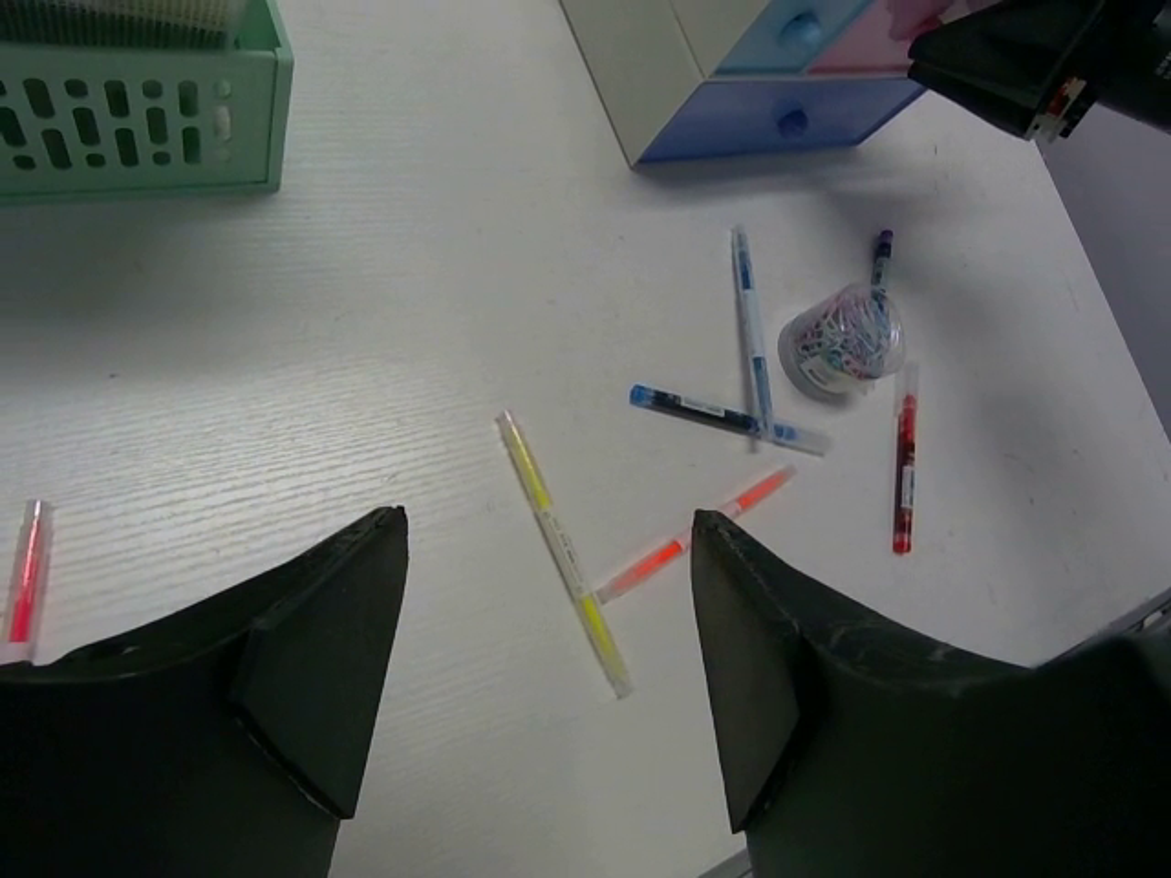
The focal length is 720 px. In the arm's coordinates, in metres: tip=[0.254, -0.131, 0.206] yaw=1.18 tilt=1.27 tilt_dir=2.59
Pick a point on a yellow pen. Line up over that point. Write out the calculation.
Yellow pen: pixel (562, 553)
Spot straight below the gripper: (364, 619)
Error right in the picture ≈ 0.092 m
Error up in the picture ≈ 0.037 m
Picture right, in the arm's axes = (cos(yaw), sin(yaw)) = (cos(1.18), sin(1.18)) = (0.381, 0.925)
Picture up, in the arm's axes = (-sin(yaw), cos(yaw)) = (-0.925, 0.381)
Move = error right · picture right + error up · picture up = 0.092 · (0.381, 0.925) + 0.037 · (-0.925, 0.381) = (0.001, 0.099) m
New position = tip + move = (0.254, -0.131) + (0.001, 0.099) = (0.255, -0.032) m
Distance to move = √(0.001² + 0.099²) = 0.099 m
Lined up already (within 0.02 m)? 0.099 ≥ 0.02, so no
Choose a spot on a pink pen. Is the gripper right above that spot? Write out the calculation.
Pink pen: pixel (641, 571)
Spot straight below the gripper: (364, 619)
Error right in the picture ≈ 0.140 m
Error up in the picture ≈ 0.032 m
Picture right, in the arm's axes = (cos(yaw), sin(yaw)) = (cos(1.18), sin(1.18)) = (0.381, 0.925)
Picture up, in the arm's axes = (-sin(yaw), cos(yaw)) = (-0.925, 0.381)
Move = error right · picture right + error up · picture up = 0.140 · (0.381, 0.925) + 0.032 · (-0.925, 0.381) = (0.024, 0.142) m
New position = tip + move = (0.254, -0.131) + (0.024, 0.142) = (0.278, 0.011) m
Distance to move = √(0.024² + 0.142²) = 0.144 m
Lined up (within 0.02 m)? 0.144 ≥ 0.02, so no
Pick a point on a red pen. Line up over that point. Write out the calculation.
Red pen: pixel (908, 485)
Spot straight below the gripper: (364, 619)
Error right in the picture ≈ 0.341 m
Error up in the picture ≈ 0.102 m
Picture right, in the arm's axes = (cos(yaw), sin(yaw)) = (cos(1.18), sin(1.18)) = (0.381, 0.925)
Picture up, in the arm's axes = (-sin(yaw), cos(yaw)) = (-0.925, 0.381)
Move = error right · picture right + error up · picture up = 0.341 · (0.381, 0.925) + 0.102 · (-0.925, 0.381) = (0.036, 0.354) m
New position = tip + move = (0.254, -0.131) + (0.036, 0.354) = (0.290, 0.223) m
Distance to move = √(0.036² + 0.354²) = 0.356 m
Lined up already (within 0.02 m)? 0.356 ≥ 0.02, so no
